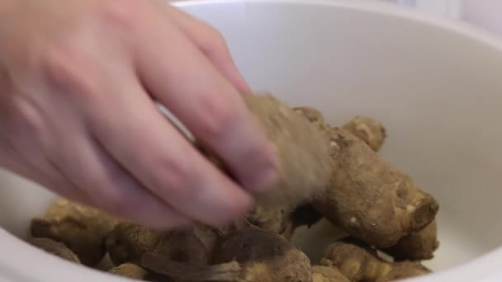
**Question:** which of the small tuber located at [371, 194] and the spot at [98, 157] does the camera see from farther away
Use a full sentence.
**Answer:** Between the small tuber located at [371, 194] and the spot at [98, 157], the one lying at greater depth is the small tuber located at [371, 194].

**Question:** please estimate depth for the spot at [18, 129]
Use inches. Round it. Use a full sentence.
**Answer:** The camera sees the spot at [18, 129] at a depth of 13 in.

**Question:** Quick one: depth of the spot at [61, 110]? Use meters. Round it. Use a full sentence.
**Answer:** The z-distance from the camera to the spot at [61, 110] is 0.33 m.

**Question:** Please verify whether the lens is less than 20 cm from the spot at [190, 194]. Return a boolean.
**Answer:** false

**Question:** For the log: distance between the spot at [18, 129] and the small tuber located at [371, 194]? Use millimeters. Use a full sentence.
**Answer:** Measured point to point, the spot at [18, 129] and the small tuber located at [371, 194] are 211 mm apart.

